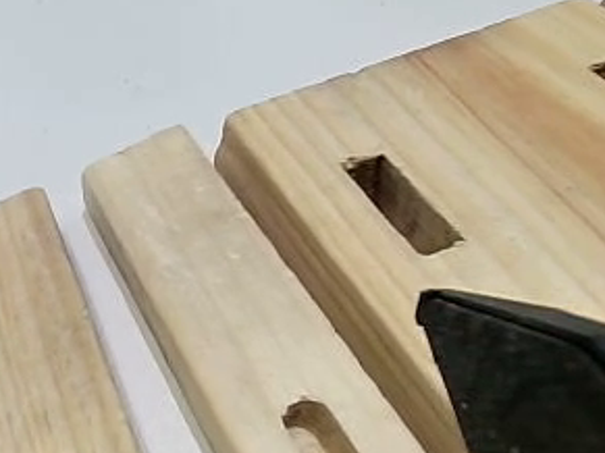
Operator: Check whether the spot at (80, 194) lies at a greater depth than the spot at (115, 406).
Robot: Yep.
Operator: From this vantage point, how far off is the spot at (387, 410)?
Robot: 143 millimetres.
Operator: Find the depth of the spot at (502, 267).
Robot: 172 millimetres.
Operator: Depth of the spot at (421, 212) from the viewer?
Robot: 186 millimetres.
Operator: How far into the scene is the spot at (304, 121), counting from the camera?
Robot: 201 millimetres.
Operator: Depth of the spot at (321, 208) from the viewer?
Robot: 179 millimetres.
